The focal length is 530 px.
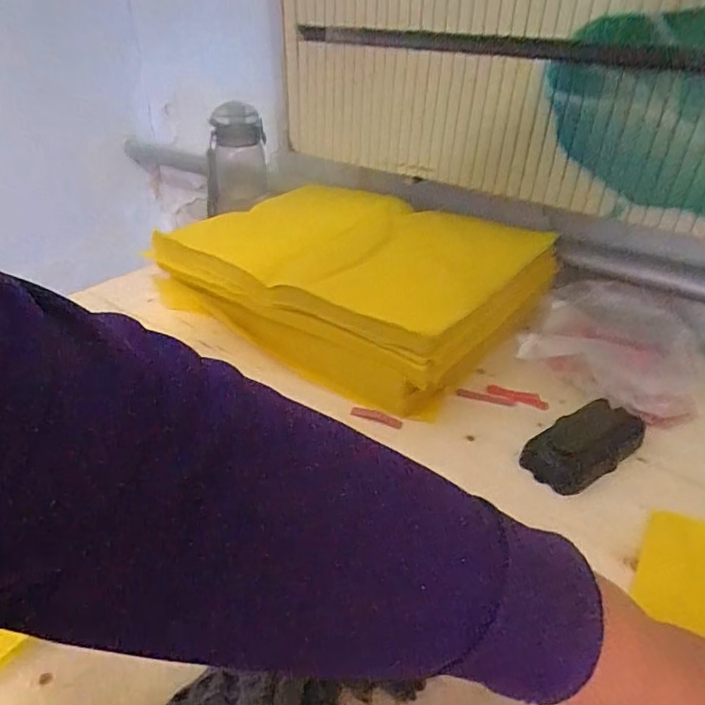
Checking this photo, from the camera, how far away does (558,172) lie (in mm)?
571

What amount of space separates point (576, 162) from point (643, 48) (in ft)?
0.36

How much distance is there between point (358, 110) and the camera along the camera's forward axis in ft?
2.37

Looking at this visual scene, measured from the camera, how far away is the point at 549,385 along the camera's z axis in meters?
0.49

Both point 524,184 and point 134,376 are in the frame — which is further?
point 524,184

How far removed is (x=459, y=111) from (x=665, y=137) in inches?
8.65

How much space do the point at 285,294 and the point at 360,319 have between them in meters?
0.09

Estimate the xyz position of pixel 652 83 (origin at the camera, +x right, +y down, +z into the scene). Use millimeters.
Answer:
(281, -251, 493)

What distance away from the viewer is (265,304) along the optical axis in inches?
20.92

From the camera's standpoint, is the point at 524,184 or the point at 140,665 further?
the point at 524,184

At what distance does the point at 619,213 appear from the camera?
54.6 centimetres

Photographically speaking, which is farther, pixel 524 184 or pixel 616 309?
pixel 524 184

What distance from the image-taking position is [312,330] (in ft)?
1.64

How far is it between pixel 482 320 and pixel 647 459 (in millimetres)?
176

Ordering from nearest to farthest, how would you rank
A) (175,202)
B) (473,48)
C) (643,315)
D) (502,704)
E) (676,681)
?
(676,681) → (502,704) → (643,315) → (473,48) → (175,202)

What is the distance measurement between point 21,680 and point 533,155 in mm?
617

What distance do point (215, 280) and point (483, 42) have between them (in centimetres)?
39.3

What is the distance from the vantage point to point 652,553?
1.122 feet

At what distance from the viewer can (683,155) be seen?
497 mm

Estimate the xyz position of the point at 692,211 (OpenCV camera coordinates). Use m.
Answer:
(0.328, -0.136, 0.507)

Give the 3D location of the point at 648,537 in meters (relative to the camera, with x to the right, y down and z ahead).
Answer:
(0.198, 0.124, 0.352)

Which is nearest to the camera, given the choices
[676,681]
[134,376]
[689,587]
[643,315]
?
[134,376]

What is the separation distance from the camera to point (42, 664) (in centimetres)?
28.1
